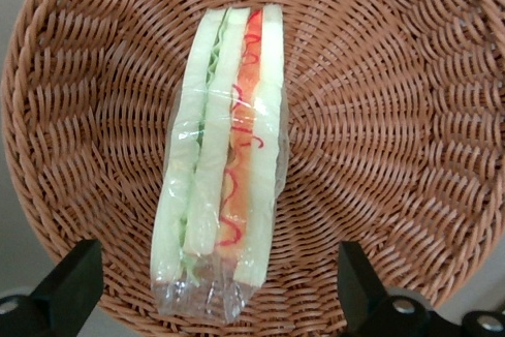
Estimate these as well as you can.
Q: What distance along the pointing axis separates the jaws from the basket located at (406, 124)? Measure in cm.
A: Approx. 10.0 cm.
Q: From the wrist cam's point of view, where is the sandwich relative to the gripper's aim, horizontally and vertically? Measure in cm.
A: Right: 0.0 cm, up: 3.0 cm.
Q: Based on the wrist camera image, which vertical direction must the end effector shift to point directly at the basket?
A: Up.
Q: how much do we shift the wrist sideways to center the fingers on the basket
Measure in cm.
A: Right: 11.2 cm.
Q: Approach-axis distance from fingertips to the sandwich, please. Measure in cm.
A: Approx. 1.6 cm.
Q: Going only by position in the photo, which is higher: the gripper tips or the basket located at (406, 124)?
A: The basket located at (406, 124).
